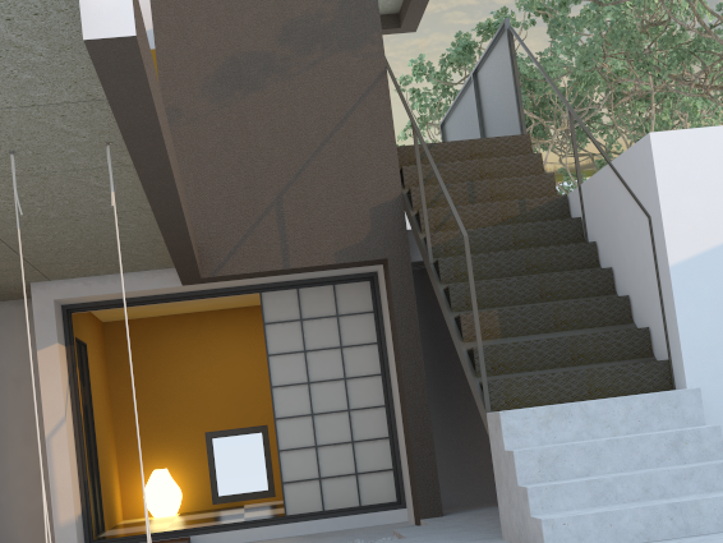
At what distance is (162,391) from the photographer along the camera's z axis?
11690 millimetres

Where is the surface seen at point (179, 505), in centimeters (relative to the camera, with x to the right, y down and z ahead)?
(-184, 237, 1130)

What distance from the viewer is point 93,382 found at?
10.4m

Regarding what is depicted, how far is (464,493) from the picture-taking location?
881 centimetres

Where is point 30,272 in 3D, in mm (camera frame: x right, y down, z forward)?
(-2398, 11, 8138)

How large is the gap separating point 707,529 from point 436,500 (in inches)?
119

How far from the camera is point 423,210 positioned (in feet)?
25.9

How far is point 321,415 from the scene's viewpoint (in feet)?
30.0

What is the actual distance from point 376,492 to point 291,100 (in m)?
3.20

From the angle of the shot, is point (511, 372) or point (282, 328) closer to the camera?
point (511, 372)

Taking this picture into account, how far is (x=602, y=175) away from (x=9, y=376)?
5055mm

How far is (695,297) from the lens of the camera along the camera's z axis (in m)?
6.57

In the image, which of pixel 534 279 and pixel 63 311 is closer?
pixel 534 279

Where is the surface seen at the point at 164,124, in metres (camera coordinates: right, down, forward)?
(-0.83, -0.61, 4.74)

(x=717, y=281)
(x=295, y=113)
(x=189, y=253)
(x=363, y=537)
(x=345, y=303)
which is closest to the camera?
(x=717, y=281)

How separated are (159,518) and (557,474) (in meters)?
6.17

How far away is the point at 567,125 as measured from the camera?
52.2 ft

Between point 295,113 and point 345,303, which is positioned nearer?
point 295,113

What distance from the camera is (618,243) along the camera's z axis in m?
7.38

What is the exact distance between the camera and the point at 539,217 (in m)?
8.27

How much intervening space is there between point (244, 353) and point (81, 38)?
823 cm

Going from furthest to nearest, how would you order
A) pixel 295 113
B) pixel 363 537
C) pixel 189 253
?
pixel 295 113, pixel 363 537, pixel 189 253

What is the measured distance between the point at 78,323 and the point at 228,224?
2.15 metres
